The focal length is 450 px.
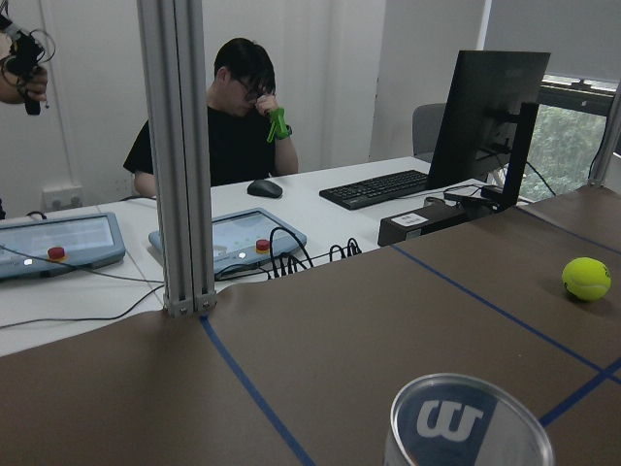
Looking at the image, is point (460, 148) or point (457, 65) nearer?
point (457, 65)

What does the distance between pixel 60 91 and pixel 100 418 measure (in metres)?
1.985

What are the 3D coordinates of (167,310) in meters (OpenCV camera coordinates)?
(-0.192, 0.101, 0.604)

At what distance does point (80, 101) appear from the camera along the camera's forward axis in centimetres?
207.2

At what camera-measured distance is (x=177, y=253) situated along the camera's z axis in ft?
1.873

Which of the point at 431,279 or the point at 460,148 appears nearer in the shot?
the point at 431,279

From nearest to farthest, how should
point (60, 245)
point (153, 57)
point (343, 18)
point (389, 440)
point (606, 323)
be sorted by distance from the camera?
point (389, 440) → point (153, 57) → point (606, 323) → point (60, 245) → point (343, 18)

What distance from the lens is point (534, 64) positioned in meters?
1.141

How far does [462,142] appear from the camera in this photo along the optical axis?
1051 millimetres

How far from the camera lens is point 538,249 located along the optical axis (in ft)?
2.870

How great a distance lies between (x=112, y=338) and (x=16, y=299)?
346mm

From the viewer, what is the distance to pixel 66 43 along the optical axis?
76.82 inches

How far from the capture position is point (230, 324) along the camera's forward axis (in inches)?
23.77

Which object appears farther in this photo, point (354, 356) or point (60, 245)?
point (60, 245)

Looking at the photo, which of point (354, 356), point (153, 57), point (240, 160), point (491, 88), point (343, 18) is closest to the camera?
point (153, 57)

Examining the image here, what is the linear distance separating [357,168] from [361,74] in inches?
34.99

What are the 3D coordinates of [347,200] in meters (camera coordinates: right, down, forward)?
(0.104, -0.096, 1.261)

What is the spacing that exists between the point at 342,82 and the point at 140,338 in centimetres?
206.0

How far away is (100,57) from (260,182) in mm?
1277

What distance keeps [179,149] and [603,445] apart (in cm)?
55.7

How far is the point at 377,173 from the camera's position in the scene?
1555 millimetres

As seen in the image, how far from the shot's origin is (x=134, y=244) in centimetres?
98.8

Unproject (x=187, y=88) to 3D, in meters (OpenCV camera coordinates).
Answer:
(-0.136, -0.161, 0.497)
